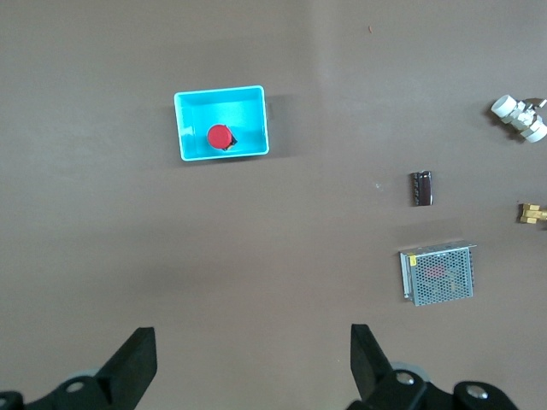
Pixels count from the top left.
| the spot at pixel [232, 350] z-depth (millimeters) | 669 |
| lens-to-spot at pixel [438, 303] distance (millimeters) | 652 |
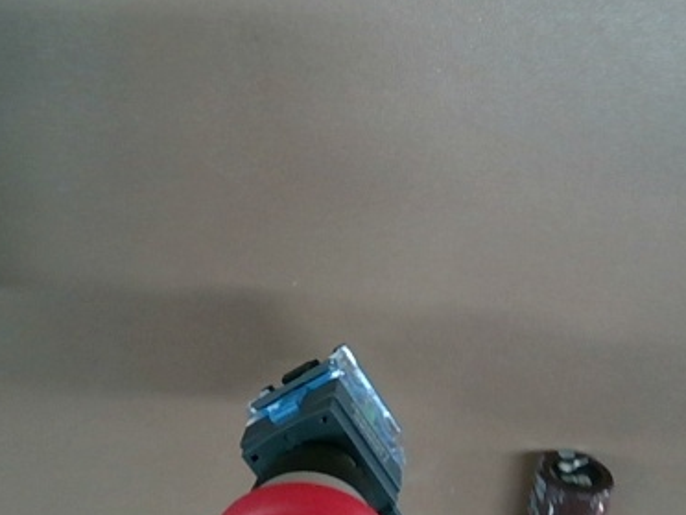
| the spot at pixel [113, 21] z-depth (millimeters) | 231 |
| lens-to-spot at pixel [635, 423] distance (millimeters) | 279 |
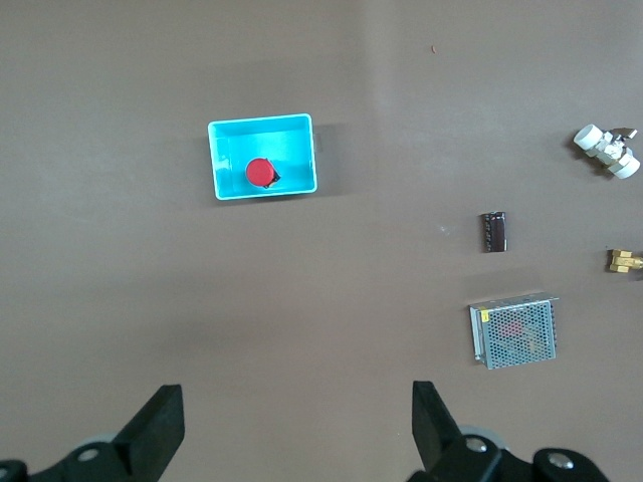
| the spot at pixel [582, 247] z-depth (millimeters) | 627 |
| lens-to-spot at pixel [278, 192] distance (millimeters) | 586 |
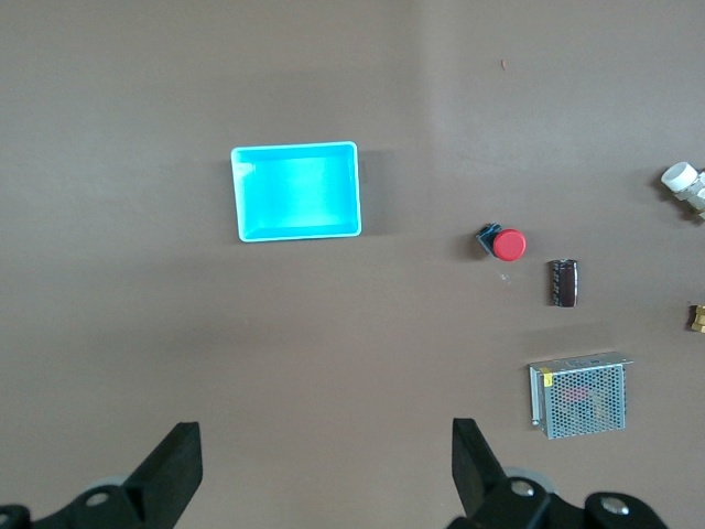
| the spot at pixel [507, 222] z-depth (millimeters) | 575 |
| lens-to-spot at pixel [184, 263] distance (millimeters) | 579 |
